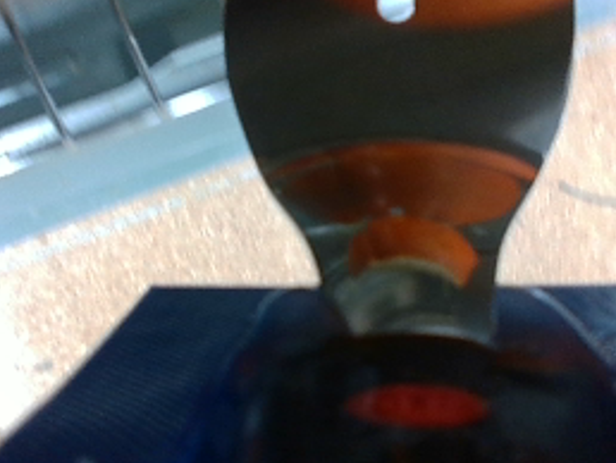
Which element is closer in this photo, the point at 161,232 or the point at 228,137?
the point at 228,137

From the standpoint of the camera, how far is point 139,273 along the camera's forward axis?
0.933ft

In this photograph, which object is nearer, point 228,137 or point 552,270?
point 228,137

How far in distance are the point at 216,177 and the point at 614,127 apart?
6.28 inches

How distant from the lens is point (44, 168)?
19.7 cm

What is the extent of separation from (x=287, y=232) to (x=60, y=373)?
105 mm

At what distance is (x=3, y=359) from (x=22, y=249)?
45 millimetres

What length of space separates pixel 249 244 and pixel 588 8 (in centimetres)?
14.8

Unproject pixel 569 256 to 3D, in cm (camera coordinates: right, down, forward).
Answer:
(10.9, 1.0, 30.4)

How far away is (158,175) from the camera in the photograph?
0.674ft

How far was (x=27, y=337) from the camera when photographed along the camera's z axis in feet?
0.942

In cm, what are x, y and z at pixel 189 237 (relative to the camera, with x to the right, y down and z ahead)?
(-4.5, 0.2, 28.2)

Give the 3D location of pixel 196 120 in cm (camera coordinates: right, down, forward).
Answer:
(-3.0, -3.0, 19.8)

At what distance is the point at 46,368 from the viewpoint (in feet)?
0.957

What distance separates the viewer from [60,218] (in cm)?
20.8

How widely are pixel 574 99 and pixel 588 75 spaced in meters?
0.010

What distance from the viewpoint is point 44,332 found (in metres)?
0.287

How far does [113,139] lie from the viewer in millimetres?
196

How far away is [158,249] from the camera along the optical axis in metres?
0.282

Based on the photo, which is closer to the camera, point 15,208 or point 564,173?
point 15,208

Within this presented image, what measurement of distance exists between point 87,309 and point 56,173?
0.101 m
